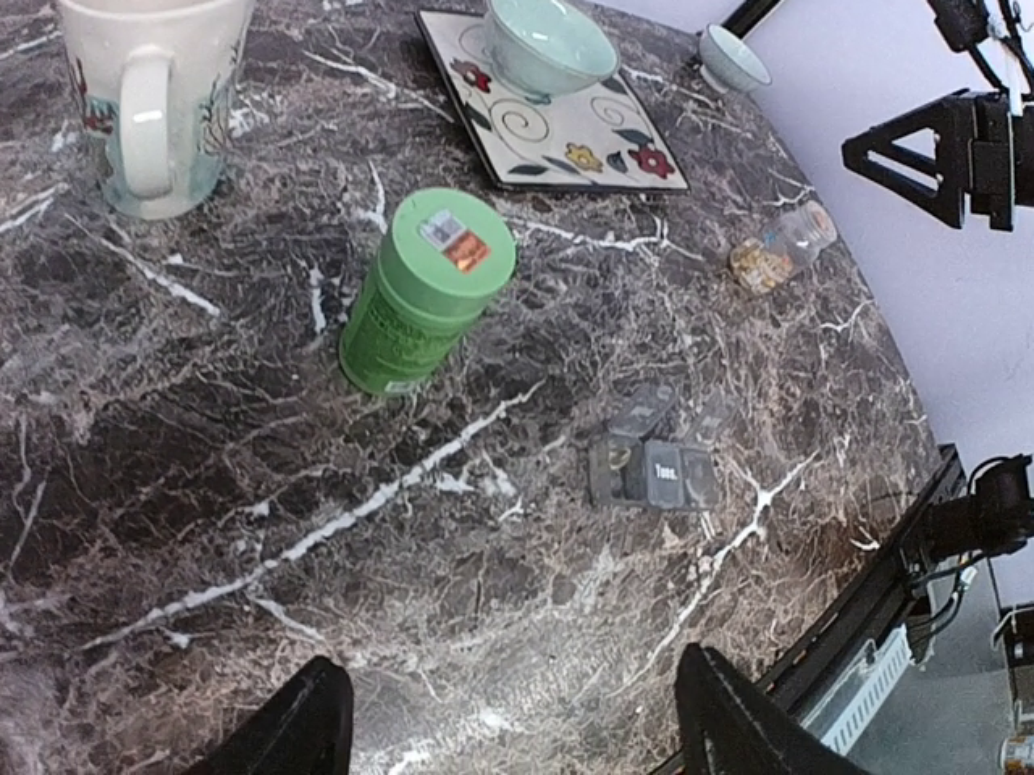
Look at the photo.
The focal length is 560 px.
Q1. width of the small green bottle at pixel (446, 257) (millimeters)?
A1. 45

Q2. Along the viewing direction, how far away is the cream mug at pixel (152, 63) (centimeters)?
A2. 14.8

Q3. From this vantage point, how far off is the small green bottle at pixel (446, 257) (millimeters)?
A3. 194

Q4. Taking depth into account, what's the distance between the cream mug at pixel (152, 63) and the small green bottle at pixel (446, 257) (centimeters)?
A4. 13.5

